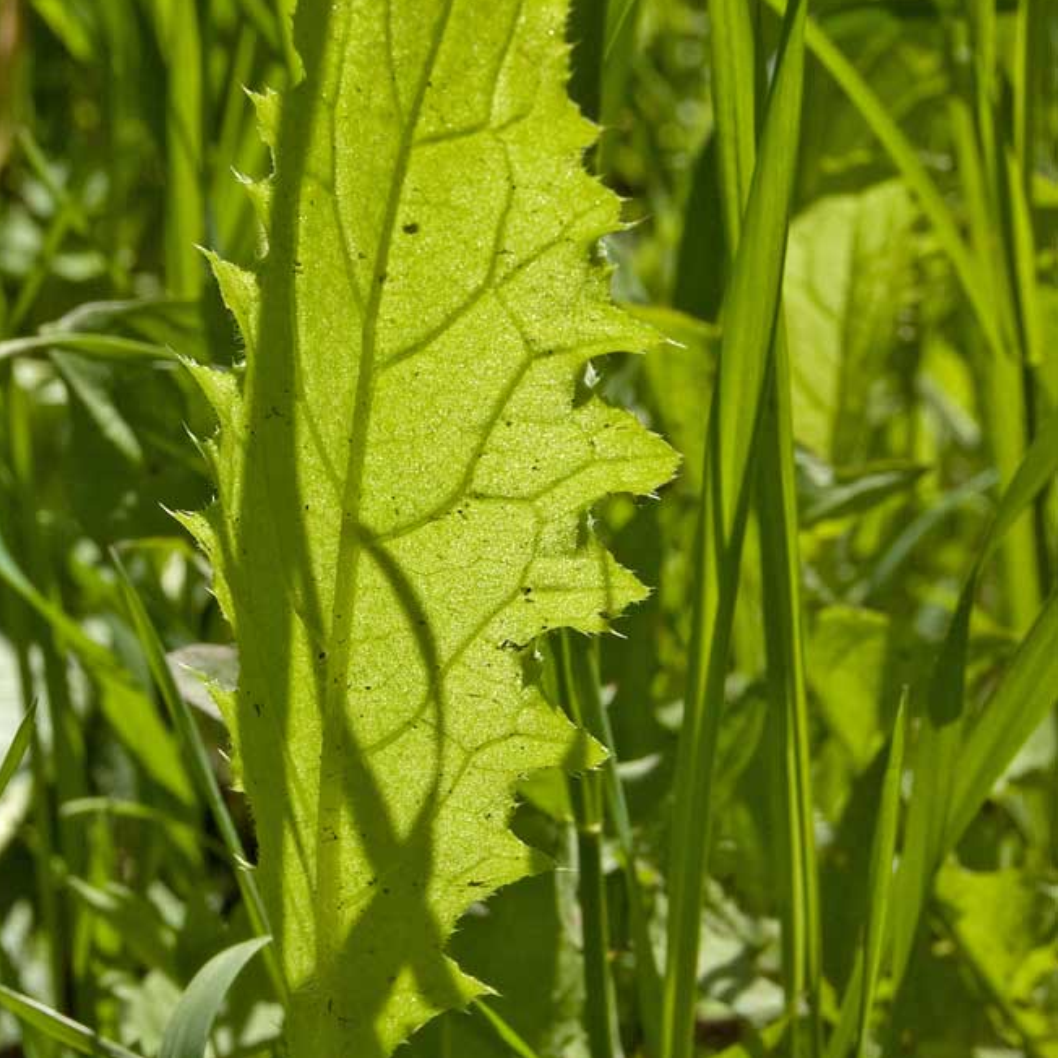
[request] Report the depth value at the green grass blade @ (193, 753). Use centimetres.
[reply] 40.2cm
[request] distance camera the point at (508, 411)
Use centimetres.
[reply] 33.4cm
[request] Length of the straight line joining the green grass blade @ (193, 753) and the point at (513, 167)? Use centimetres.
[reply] 10.6cm
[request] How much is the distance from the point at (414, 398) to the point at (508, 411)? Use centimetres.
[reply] 1.0cm
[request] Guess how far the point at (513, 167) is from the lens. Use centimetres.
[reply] 32.4cm
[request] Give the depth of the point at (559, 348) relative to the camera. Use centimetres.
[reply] 33.0cm
